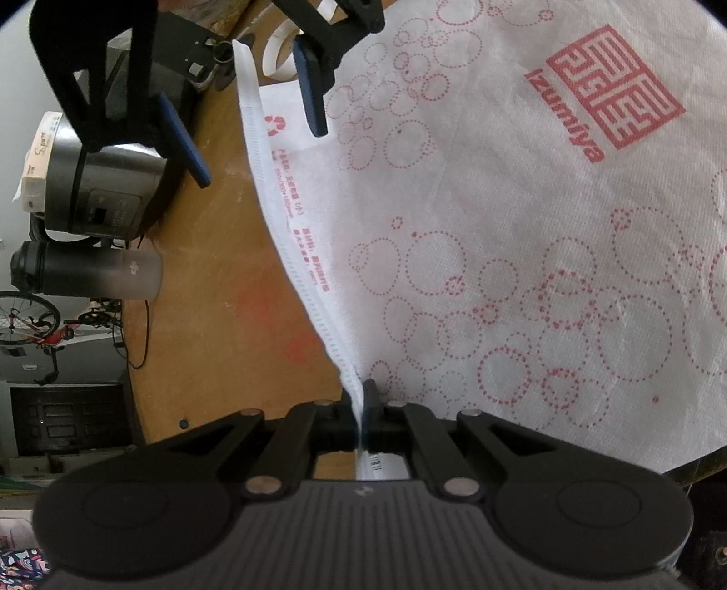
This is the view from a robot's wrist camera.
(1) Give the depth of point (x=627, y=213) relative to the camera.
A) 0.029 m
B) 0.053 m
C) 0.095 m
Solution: C
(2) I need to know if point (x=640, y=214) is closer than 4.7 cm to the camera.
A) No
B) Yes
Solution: A
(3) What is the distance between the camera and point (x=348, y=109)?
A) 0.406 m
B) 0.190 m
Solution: B
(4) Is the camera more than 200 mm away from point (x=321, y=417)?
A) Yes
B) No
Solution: B
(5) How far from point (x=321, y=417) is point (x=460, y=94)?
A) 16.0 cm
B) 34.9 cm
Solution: A
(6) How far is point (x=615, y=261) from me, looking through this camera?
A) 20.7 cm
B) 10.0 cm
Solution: B
